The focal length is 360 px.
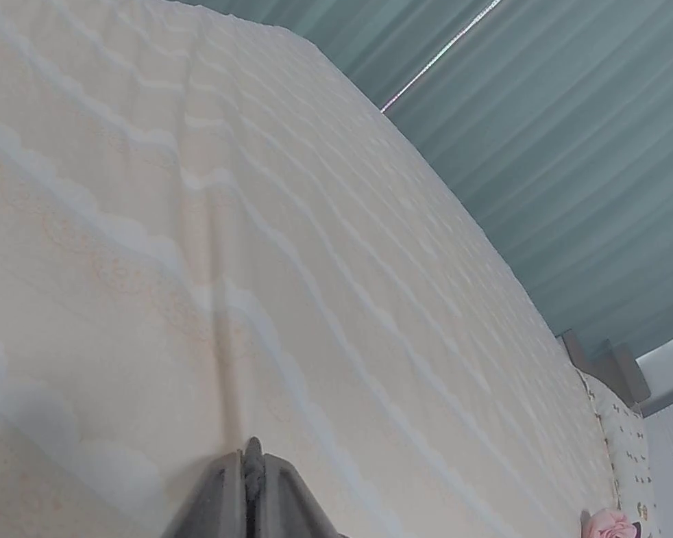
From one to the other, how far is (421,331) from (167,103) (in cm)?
31.0

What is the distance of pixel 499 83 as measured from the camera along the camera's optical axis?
1.203 m

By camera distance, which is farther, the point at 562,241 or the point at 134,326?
the point at 562,241

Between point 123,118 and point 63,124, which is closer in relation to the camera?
point 63,124

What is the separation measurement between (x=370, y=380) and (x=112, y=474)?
180 millimetres

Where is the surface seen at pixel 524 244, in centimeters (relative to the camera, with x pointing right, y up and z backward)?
(80.2, 10.6, -148.3)

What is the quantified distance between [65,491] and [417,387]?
260 mm

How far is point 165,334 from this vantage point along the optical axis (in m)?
0.147

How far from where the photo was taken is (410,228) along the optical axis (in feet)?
1.711

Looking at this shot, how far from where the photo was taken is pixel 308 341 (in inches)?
8.65

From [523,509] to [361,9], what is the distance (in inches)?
58.18

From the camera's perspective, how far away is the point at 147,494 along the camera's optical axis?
0.337ft

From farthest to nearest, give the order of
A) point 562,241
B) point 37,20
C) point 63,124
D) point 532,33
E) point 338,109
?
point 562,241 → point 532,33 → point 338,109 → point 37,20 → point 63,124

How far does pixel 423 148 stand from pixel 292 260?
127.3 centimetres

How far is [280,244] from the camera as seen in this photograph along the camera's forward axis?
0.838 feet

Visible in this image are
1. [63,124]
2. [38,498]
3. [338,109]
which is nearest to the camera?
[38,498]

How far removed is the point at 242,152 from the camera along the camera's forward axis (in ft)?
0.963

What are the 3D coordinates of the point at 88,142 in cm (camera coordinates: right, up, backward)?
(-14.3, 7.8, -17.2)

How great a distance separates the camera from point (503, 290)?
85.1cm

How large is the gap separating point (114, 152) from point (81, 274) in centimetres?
9.4

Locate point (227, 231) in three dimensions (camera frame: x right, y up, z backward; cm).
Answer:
(-6.9, 2.4, -22.0)

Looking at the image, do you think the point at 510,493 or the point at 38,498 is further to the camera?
the point at 510,493

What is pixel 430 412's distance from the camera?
11.29 inches
